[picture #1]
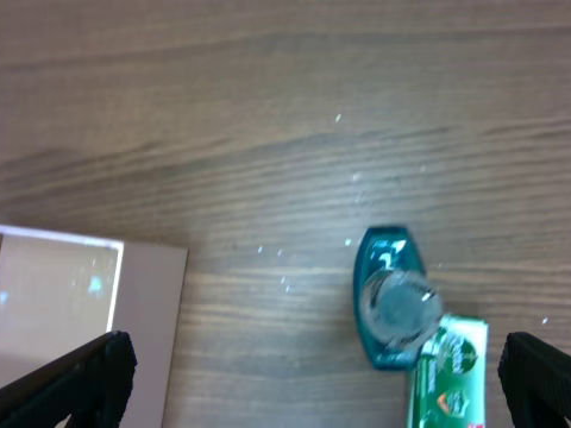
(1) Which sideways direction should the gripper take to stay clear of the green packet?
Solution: left
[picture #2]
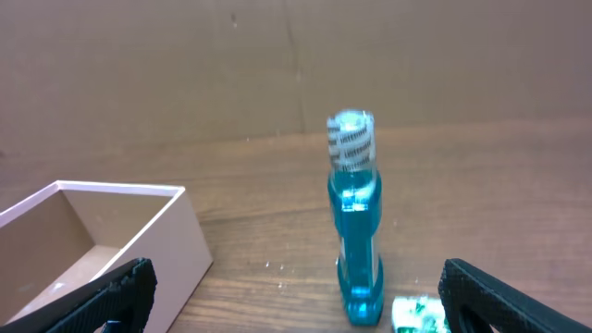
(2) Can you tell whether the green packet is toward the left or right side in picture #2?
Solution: right
